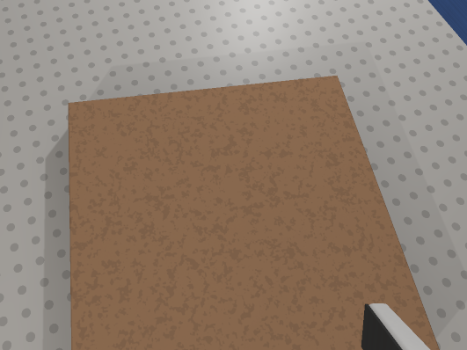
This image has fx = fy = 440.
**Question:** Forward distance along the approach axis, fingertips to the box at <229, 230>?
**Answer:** Approx. 167 mm.

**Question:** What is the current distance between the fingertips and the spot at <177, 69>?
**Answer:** Approximately 280 mm.

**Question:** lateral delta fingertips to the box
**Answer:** My estimate is 35 mm to the right.

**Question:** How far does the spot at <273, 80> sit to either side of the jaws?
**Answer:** Close to 82 mm to the right.

